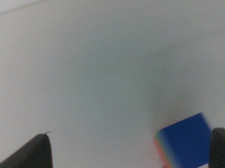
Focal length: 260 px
The axial distance from the jaws to the blue cube near x=186, y=147 is 5.1 in.
The blue cube near x=186, y=147 lies to the gripper's right.
